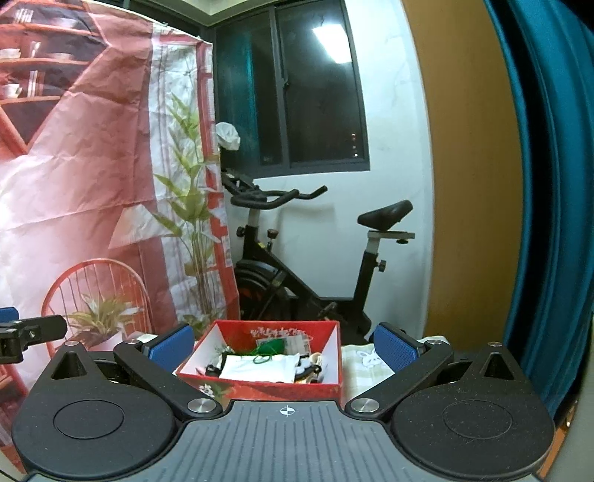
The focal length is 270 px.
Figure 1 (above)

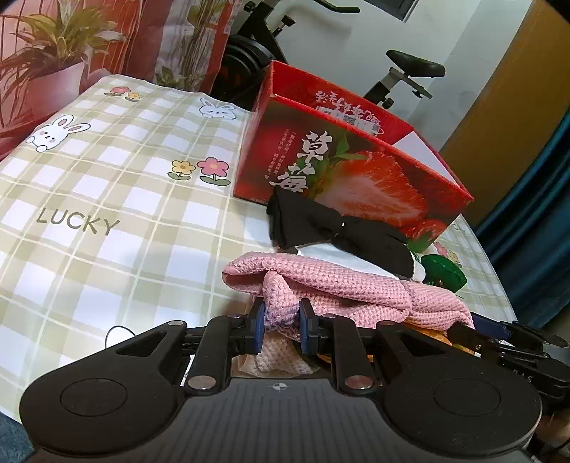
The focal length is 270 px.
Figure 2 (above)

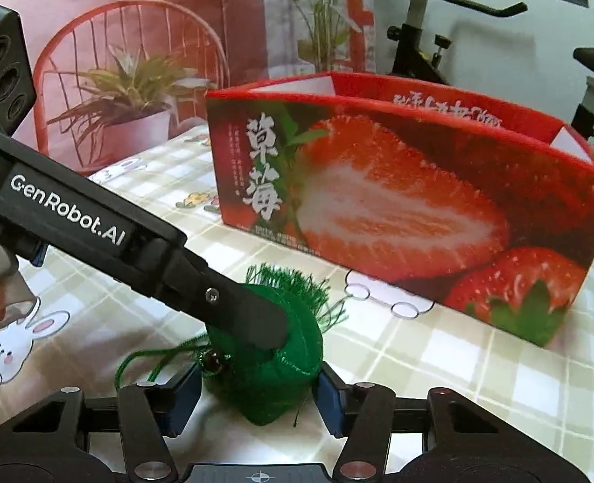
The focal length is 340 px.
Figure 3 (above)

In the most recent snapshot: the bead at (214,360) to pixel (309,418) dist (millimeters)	67
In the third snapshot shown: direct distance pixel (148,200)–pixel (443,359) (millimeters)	360
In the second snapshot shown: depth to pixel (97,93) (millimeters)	347
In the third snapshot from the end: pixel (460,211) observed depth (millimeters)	675
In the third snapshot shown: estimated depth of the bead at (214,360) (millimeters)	132
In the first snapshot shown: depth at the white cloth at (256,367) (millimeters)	522
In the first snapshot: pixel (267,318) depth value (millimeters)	1443
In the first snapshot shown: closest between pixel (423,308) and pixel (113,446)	pixel (113,446)
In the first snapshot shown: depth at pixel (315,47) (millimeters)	1338
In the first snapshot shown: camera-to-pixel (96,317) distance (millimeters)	689
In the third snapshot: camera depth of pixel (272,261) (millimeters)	284
